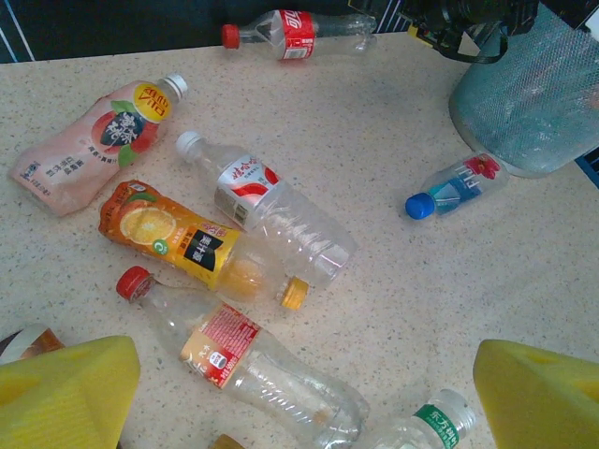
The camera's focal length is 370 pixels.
<question>Which answer, left or right, is the mistaken side of the gripper where the orange juice bottle at (187, 245) sits in the camera view?</question>
<answer>right</answer>
<question>If you covered the half of the photo that does show the orange juice bottle at (187, 245), which half would stay visible, left or right?</question>
<answer>right</answer>
